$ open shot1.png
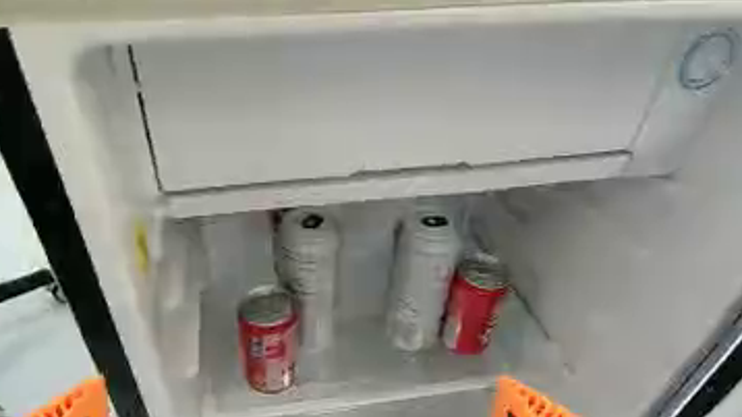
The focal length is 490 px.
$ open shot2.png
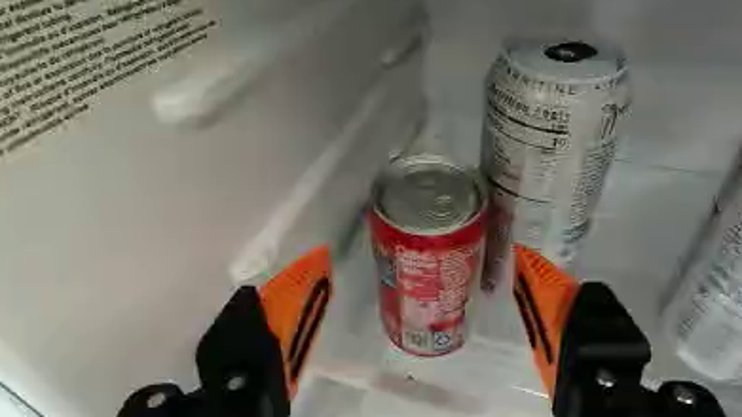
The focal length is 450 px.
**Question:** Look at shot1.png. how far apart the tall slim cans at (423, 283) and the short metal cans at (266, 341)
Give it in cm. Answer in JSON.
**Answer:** {"estimate_cm": 16.5}

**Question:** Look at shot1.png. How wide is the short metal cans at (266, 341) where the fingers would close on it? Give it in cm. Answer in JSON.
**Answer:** {"estimate_cm": 5.5}

